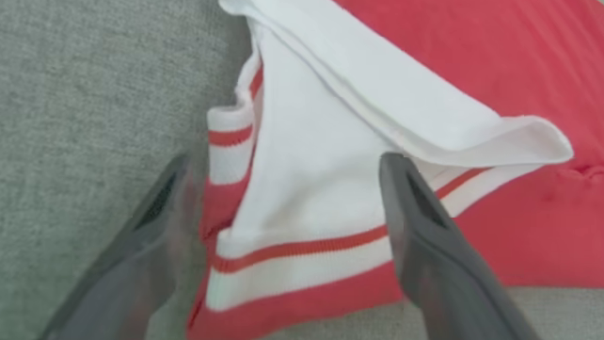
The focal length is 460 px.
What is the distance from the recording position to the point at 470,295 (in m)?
0.071

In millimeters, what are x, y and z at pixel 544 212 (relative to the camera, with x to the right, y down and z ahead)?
(111, 19, 219)

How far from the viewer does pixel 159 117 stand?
115 mm

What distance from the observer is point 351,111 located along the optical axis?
0.145 meters

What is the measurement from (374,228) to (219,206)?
0.158 feet

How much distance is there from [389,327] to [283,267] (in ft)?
0.157

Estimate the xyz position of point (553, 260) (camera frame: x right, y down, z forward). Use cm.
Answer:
(11.3, 4.0, 21.8)

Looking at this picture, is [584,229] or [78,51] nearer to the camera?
[78,51]

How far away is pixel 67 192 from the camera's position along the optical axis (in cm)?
10.0

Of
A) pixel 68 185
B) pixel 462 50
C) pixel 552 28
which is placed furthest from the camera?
pixel 552 28

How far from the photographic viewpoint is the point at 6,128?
0.094m

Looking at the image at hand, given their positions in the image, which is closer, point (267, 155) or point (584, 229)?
point (267, 155)

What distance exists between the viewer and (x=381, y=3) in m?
0.175

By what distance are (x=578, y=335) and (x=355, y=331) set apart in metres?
0.145

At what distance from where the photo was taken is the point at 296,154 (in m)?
0.130

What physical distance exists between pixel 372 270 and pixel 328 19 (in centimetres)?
7.8

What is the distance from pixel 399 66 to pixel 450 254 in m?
0.096

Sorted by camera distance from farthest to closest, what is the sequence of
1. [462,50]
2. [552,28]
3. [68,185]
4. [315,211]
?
[552,28] → [462,50] → [315,211] → [68,185]

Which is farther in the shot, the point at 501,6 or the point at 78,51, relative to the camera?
the point at 501,6

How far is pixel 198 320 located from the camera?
0.111 metres

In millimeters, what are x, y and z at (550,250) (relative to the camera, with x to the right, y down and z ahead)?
(112, 36, 217)

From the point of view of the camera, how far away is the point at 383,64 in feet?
0.504
